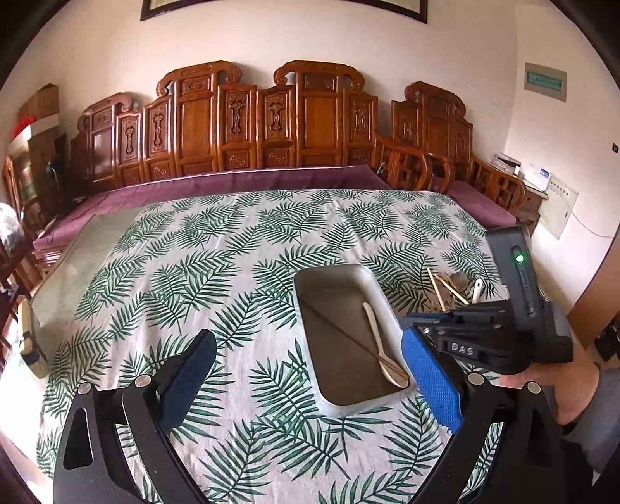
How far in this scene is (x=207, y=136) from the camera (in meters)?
1.111

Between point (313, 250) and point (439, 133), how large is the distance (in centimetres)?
144.5

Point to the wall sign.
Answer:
(544, 82)

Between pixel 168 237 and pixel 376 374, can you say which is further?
pixel 168 237

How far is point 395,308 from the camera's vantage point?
37.4 centimetres

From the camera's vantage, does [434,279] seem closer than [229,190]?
Yes

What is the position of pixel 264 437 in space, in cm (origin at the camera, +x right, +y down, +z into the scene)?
(-5.0, 19.6, 21.3)

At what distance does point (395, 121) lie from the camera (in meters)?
1.218

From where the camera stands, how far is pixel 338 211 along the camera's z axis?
0.624 meters

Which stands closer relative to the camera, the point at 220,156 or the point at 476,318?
the point at 476,318

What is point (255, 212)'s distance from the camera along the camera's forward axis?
59.8 centimetres

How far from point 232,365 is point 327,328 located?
144 millimetres

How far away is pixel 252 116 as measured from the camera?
110.6 cm

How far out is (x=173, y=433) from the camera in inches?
7.71

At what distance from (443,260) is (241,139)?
117.3 cm

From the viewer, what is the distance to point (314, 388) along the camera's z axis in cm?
23.5

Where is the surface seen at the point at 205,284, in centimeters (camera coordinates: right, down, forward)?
(-18.2, 3.7, 39.1)

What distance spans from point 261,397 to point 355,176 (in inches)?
44.24
